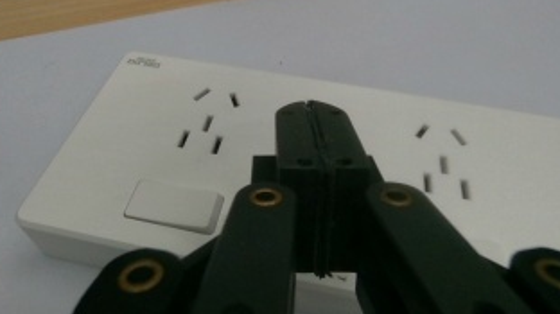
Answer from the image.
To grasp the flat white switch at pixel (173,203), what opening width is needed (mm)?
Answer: It's about 12 millimeters across.
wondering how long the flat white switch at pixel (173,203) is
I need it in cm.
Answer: Around 2.9 centimeters long.
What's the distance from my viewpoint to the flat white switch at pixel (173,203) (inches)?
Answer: The depth is 4.9 inches.
